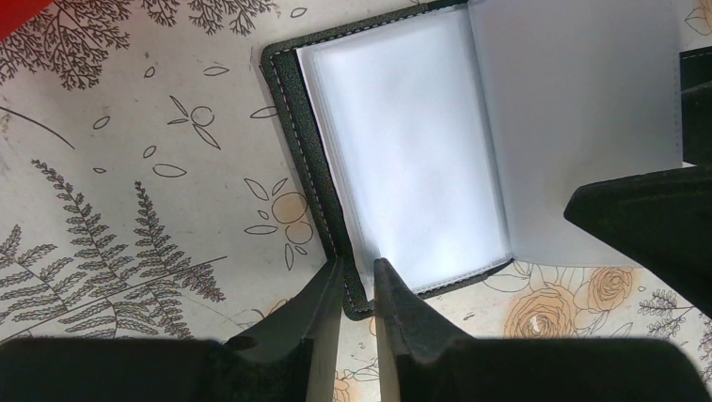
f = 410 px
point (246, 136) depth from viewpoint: 14 cm
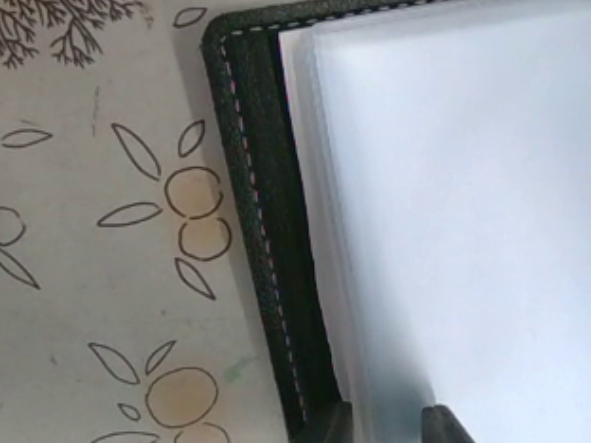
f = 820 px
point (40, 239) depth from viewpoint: 14 cm
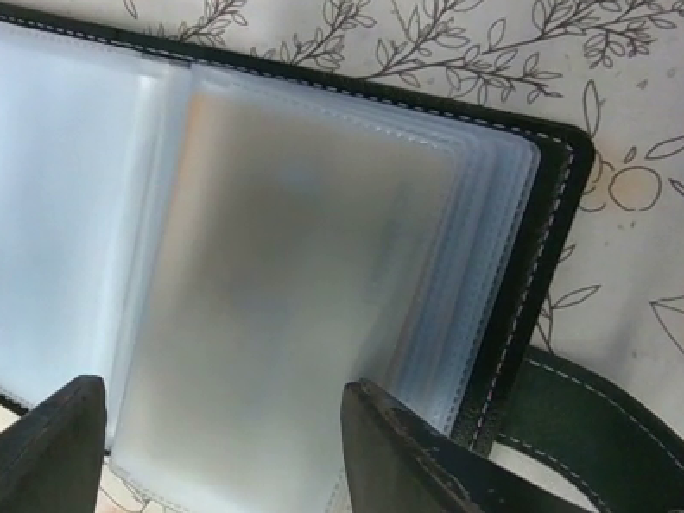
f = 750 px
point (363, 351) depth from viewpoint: 16 cm
